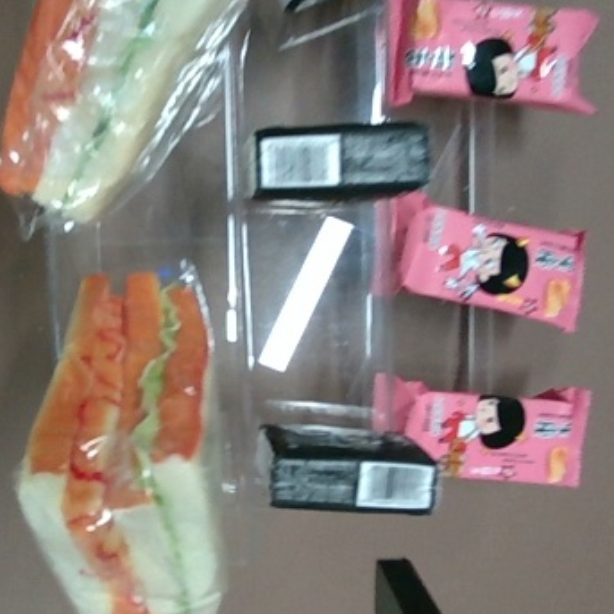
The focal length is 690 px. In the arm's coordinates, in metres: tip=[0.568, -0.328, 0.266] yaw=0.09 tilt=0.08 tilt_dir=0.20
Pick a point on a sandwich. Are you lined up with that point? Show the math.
Sandwich: pixel (126, 482)
Where the gripper would land: (178, 514)
Error right in the image: about -0.013 m
Error up in the image: about 0.012 m
Image right, in the arm's axes = (cos(yaw), sin(yaw)) = (cos(0.09), sin(0.09)) = (0.996, 0.090)
Image up, in the arm's axes = (-sin(yaw), cos(yaw)) = (-0.090, 0.996)
Move = error right * image right + error up * image up = -0.013 * (0.996, 0.090) + 0.012 * (-0.090, 0.996) = (-0.014, 0.011) m
Target = tip + move = (0.568, -0.328) + (-0.014, 0.011) = (0.554, -0.317) m
Distance to move = sqrt((-0.014)^2 + 0.011^2) = 0.018 m
Lined up (within 0.02 m)? 0.018 < 0.02, so yes
